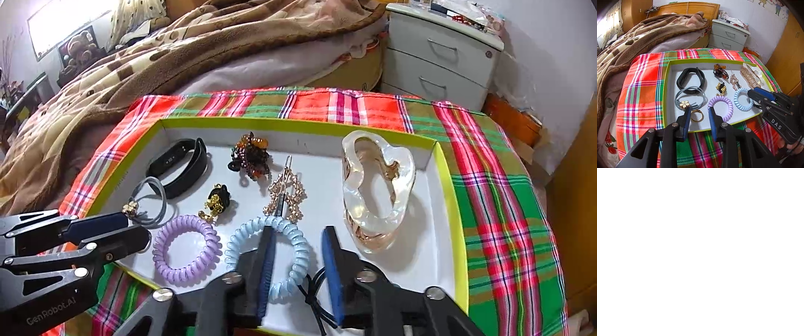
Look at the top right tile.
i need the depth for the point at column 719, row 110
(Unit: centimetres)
14.5 centimetres

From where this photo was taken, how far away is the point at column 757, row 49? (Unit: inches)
33.0 inches

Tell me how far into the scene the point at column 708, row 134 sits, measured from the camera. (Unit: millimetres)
119 millimetres

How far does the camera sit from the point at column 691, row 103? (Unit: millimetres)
147 millimetres

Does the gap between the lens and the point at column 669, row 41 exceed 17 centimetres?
yes

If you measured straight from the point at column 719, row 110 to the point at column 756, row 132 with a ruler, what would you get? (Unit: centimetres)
10.8 centimetres

